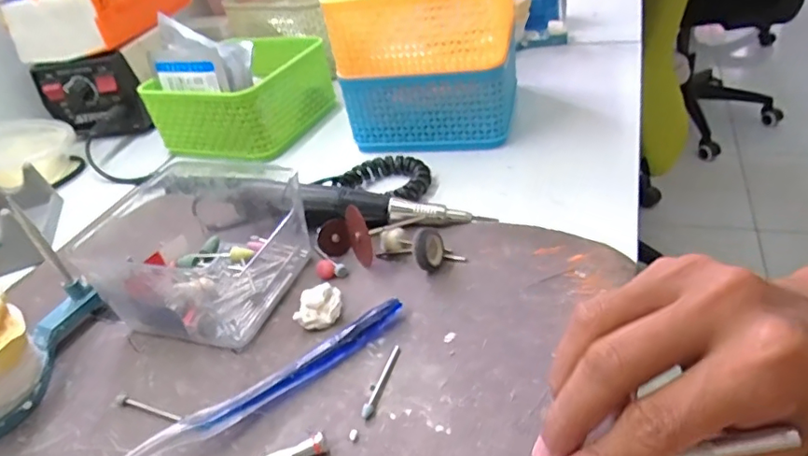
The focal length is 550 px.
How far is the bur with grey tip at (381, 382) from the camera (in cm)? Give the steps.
Edge pixels: (396, 345), (364, 419)
Actual size ≈ 3.9 cm
Size in pixels = √((396 − 364)² + (419 − 345)²) = 81 px
Distance from the camera = focal length × actual size / size in pixels = 550 × 3.9 / 81 = 26.5 cm
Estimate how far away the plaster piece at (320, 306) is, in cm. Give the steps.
Edge pixels: (294, 312), (342, 312)
Actual size ≈ 2.6 cm
Size in pixels = 342 − 294 = 48 px
Distance from the camera = focal length × actual size / size in pixels = 550 × 2.6 / 48 = 29.8 cm
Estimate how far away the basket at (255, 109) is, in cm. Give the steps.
Edge pixels: (161, 139), (332, 72)
Actual size ≈ 17.1 cm
Size in pixels = √((332 − 161)² + (139 − 72)²) = 184 px
Distance from the camera = focal length × actual size / size in pixels = 550 × 17.1 / 184 = 51.1 cm
